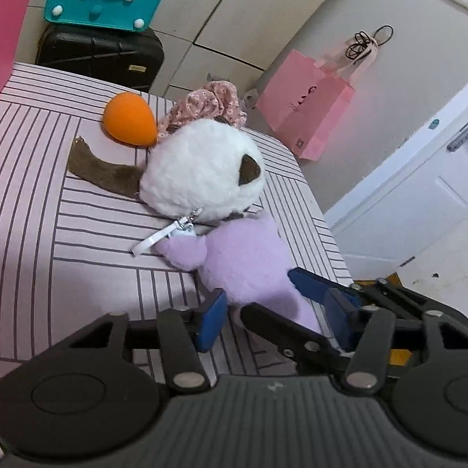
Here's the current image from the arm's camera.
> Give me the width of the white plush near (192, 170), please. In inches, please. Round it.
3in.
